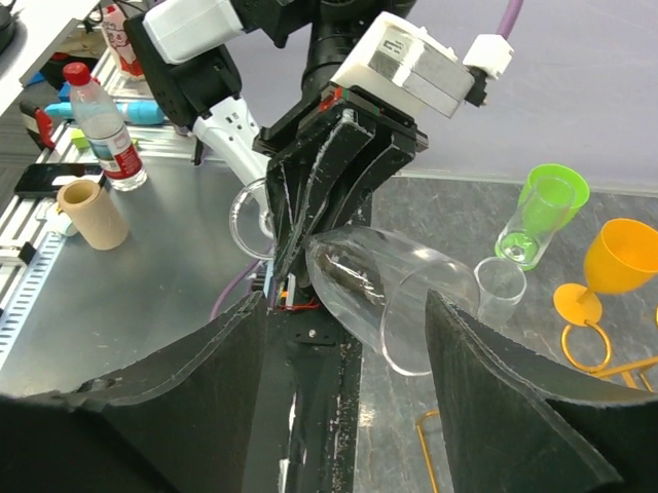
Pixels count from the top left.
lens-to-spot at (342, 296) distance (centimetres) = 21.8
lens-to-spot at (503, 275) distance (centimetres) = 51.4
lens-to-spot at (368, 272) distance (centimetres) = 20.7
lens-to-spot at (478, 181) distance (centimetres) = 82.6
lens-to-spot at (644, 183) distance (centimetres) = 87.3
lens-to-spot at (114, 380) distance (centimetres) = 7.9
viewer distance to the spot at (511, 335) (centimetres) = 64.8
